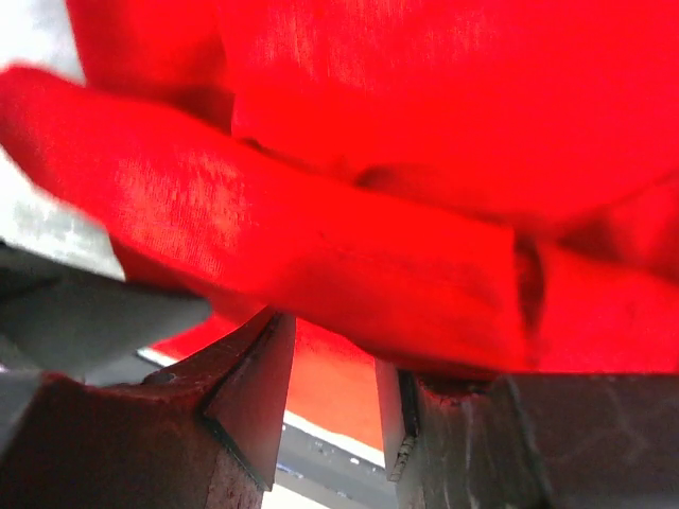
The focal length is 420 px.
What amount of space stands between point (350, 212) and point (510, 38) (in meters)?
0.046

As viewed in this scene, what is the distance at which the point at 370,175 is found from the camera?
102 mm

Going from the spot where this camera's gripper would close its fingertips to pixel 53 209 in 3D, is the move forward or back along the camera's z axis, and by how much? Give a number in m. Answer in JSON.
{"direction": "forward", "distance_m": 0.043}

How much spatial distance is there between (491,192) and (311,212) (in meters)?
0.042

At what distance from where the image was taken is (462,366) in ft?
0.275

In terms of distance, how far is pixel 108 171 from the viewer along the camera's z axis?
0.297 feet

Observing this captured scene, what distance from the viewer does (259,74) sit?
0.098 meters

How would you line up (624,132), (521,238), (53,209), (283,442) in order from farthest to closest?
(283,442) > (53,209) > (521,238) > (624,132)

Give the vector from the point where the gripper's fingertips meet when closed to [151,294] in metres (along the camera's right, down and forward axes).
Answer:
(-0.077, -0.001, 0.025)

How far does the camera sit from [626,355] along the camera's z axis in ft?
0.304

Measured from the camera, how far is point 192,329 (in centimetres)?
20.2

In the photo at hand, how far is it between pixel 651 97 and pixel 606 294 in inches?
1.65

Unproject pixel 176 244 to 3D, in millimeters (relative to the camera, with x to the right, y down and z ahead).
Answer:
(-39, -2, 94)

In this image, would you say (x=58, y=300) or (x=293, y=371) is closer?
(x=58, y=300)

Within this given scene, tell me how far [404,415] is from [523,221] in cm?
5.5

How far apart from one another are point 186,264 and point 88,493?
60mm

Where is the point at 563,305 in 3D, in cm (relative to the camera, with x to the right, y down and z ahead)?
(4.9, 1.2, 9.4)

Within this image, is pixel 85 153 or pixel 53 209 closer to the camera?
pixel 85 153

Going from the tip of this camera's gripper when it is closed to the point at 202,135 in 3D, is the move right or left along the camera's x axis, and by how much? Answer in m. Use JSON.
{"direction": "left", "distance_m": 0.028}

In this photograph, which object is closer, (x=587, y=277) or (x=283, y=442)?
(x=587, y=277)

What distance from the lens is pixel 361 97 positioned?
0.091 metres

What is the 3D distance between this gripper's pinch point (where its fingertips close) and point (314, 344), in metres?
0.033

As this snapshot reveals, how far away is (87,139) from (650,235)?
0.413 ft

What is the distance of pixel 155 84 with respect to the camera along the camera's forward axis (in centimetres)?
11.5

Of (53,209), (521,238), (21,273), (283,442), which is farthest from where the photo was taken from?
(283,442)

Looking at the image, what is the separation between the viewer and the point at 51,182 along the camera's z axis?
9.5 cm

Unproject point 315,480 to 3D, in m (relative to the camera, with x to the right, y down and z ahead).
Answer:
(-0.024, 0.172, 0.312)
